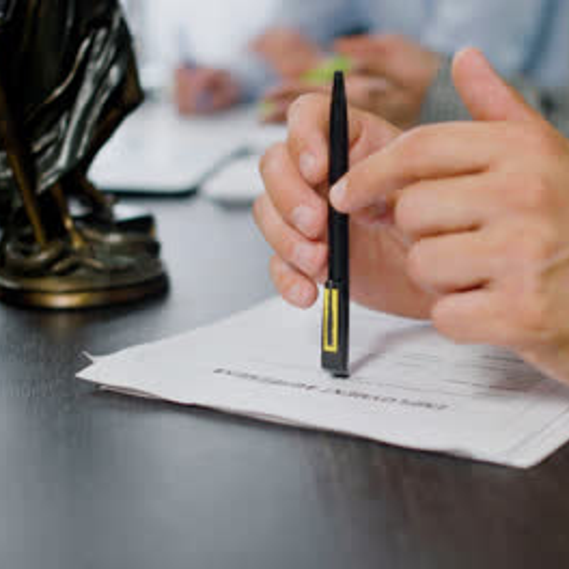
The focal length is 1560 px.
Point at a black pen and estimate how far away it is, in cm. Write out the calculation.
Position in the image: (337, 244)
Endpoints: (335, 376), (339, 72)
Apparent span = √((339 − 335)² + (376 − 72)²) = 304 px
True span ≈ 14.2 cm
Depth = focal length × true span ÷ apparent span = 1560 × 14.2 ÷ 304 = 72.9 cm
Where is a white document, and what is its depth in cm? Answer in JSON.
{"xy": [378, 382], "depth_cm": 71.4}
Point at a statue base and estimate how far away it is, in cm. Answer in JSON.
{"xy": [76, 296], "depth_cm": 84.7}
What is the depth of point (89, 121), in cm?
84.8
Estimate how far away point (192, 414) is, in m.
0.686
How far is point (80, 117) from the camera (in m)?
0.846
